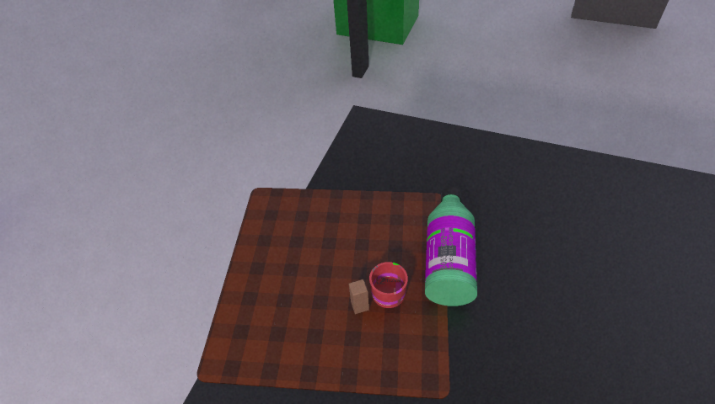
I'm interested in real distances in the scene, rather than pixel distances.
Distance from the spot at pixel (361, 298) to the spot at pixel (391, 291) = 2 inches
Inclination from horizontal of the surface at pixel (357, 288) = 1°
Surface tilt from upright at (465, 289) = 0°
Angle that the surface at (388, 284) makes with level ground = 0°
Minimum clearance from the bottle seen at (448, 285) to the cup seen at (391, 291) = 1 inch
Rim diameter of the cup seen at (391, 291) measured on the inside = 2 inches
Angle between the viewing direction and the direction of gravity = 40°
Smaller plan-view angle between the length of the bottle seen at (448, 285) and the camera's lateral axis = 83°
